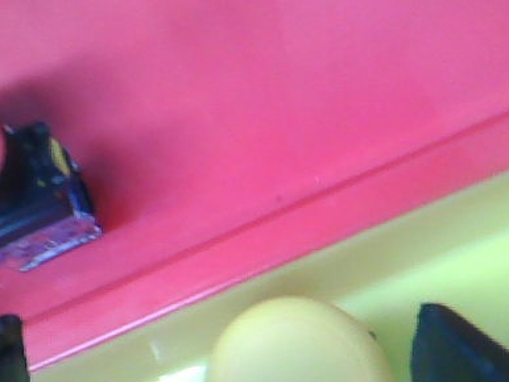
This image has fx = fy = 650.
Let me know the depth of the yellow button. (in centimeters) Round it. 13 centimeters
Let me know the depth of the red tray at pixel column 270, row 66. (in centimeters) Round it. 24 centimeters
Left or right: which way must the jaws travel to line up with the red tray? right
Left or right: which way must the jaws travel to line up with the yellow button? right
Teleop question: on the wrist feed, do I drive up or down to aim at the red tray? up
